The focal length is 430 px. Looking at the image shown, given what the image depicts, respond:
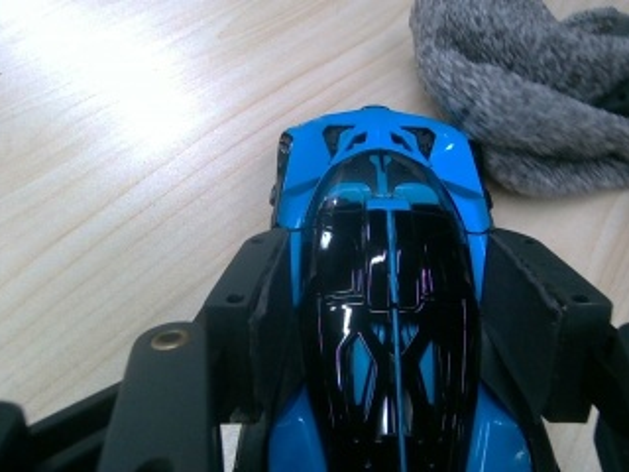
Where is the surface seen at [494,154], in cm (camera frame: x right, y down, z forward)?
(6.6, -3.0, 15.1)

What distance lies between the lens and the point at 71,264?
0.473 ft

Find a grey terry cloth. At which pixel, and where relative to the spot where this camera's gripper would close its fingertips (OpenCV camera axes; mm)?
[561, 109], offset (66, -51, 27)

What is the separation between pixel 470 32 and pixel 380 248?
4.36 inches

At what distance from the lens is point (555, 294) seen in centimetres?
6.5

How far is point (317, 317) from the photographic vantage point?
83 millimetres

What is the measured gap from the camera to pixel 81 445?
2.43 inches

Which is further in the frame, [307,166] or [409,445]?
[307,166]

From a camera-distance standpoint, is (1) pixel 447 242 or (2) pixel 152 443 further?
(1) pixel 447 242

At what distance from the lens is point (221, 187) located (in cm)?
16.1

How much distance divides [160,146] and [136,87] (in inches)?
1.57

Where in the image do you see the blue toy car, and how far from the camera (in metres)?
[388,295], 0.082 metres

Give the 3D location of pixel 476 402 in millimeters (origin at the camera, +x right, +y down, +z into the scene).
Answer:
(30, 31, 77)

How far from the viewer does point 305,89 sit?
0.628 feet

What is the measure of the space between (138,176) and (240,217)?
0.04m

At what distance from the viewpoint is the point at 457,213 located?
9.8 centimetres

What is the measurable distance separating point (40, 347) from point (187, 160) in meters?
0.08

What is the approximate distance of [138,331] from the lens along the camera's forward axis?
0.13 meters
